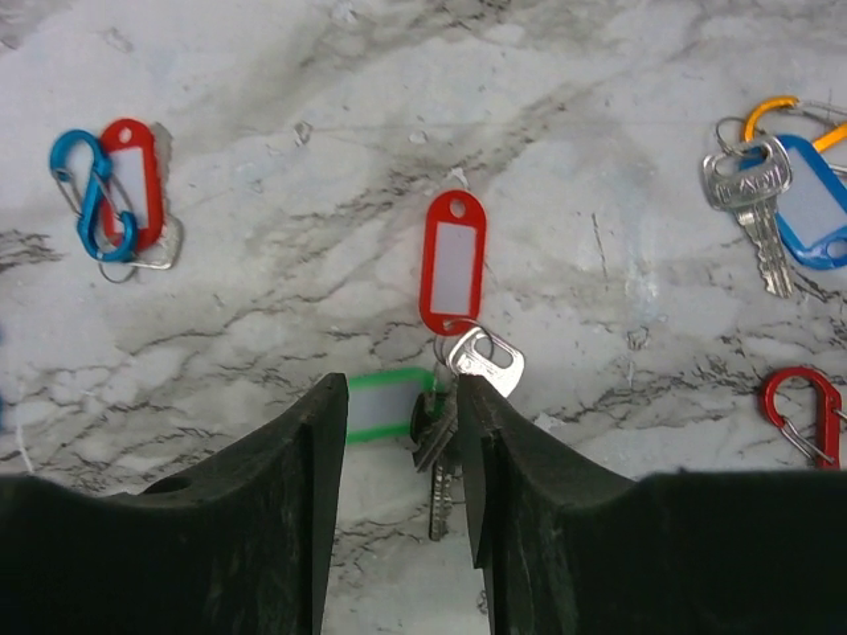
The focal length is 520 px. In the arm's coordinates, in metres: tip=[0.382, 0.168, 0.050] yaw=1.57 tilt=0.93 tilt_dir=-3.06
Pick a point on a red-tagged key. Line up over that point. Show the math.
Red-tagged key: at (454, 241)
Going straight down, the gripper lands at: (415, 376)
Error right in the picture ≈ 0.015 m
Error up in the picture ≈ 0.046 m
Picture right, in the arm's axes = (cos(yaw), sin(yaw)) = (cos(1.57), sin(1.57)) = (0.001, 1.000)
Picture up, in the arm's axes = (-sin(yaw), cos(yaw)) = (-1.000, 0.001)
Move = error right · picture right + error up · picture up = 0.015 · (0.001, 1.000) + 0.046 · (-1.000, 0.001) = (-0.046, 0.015) m
Goal = tip + move = (0.382, 0.168) + (-0.046, 0.015) = (0.336, 0.183) m
Length of the move = √((-0.046)² + 0.015²) = 0.048 m
Already lined up (within 0.02 m)? 0.048 ≥ 0.02, so no
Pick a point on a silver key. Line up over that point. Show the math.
Silver key: at (745, 192)
Going straight down, the gripper lands at: (415, 376)
Error right in the picture ≈ 0.111 m
Error up in the picture ≈ 0.060 m
Picture right, in the arm's axes = (cos(yaw), sin(yaw)) = (cos(1.57), sin(1.57)) = (0.001, 1.000)
Picture up, in the arm's axes = (-sin(yaw), cos(yaw)) = (-1.000, 0.001)
Move = error right · picture right + error up · picture up = 0.111 · (0.001, 1.000) + 0.060 · (-1.000, 0.001) = (-0.060, 0.111) m
Goal = tip + move = (0.382, 0.168) + (-0.060, 0.111) = (0.322, 0.279) m
Length of the move = √((-0.060)² + 0.111²) = 0.126 m
Already lined up (within 0.02 m)? 0.126 ≥ 0.02, so no
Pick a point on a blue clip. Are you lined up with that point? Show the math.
Blue clip: at (101, 168)
Going straight down, the gripper lands at: (415, 376)
Error right in the picture ≈ -0.110 m
Error up in the picture ≈ 0.075 m
Picture right, in the arm's axes = (cos(yaw), sin(yaw)) = (cos(1.57), sin(1.57)) = (0.001, 1.000)
Picture up, in the arm's axes = (-sin(yaw), cos(yaw)) = (-1.000, 0.001)
Move = error right · picture right + error up · picture up = -0.110 · (0.001, 1.000) + 0.075 · (-1.000, 0.001) = (-0.075, -0.110) m
Goal = tip + move = (0.382, 0.168) + (-0.075, -0.110) = (0.307, 0.058) m
Length of the move = √((-0.075)² + (-0.110)²) = 0.133 m
Lined up (within 0.02 m)? 0.133 ≥ 0.02, so no
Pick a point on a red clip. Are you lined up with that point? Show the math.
Red clip: at (825, 453)
Going straight down, the gripper lands at: (415, 376)
Error right in the picture ≈ 0.133 m
Error up in the picture ≈ -0.025 m
Picture right, in the arm's axes = (cos(yaw), sin(yaw)) = (cos(1.57), sin(1.57)) = (0.001, 1.000)
Picture up, in the arm's axes = (-sin(yaw), cos(yaw)) = (-1.000, 0.001)
Move = error right · picture right + error up · picture up = 0.133 · (0.001, 1.000) + (-0.025) · (-1.000, 0.001) = (0.025, 0.133) m
Goal = tip + move = (0.382, 0.168) + (0.025, 0.133) = (0.407, 0.301) m
Length of the move = √(0.025² + 0.133²) = 0.135 m
Lined up (within 0.02 m)? 0.135 ≥ 0.02, so no
